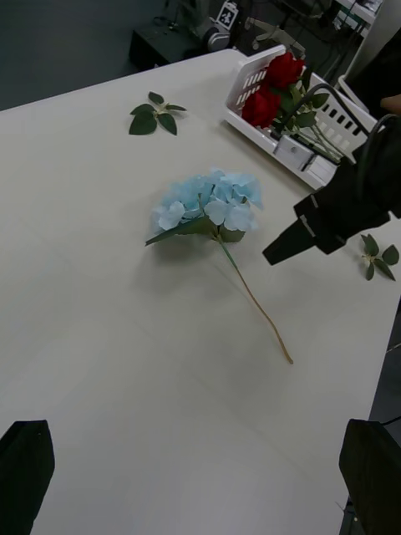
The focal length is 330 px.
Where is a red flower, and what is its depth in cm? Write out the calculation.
Location: (256, 109)
Edges: (254, 126), (267, 91)
Apparent span = sqrt((267 - 254)^2 + (126 - 91)^2) = 37 px
Physical span ≈ 7.8 cm
Distance = focal length * physical span / apparent span = 330 * 7.8 / 37 = 69.6 cm
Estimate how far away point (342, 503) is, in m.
0.386
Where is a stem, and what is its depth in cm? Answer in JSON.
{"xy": [219, 238], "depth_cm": 53.4}
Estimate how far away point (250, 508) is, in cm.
34.7
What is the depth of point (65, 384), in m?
0.346
